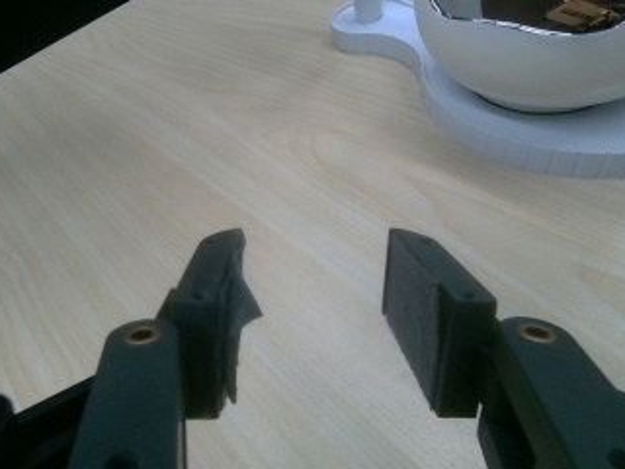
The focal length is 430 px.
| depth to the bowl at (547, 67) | 0.179 metres. |
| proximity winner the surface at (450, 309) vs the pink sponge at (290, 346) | Not found. |
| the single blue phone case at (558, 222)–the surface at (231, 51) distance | No single blue phone case in view. |
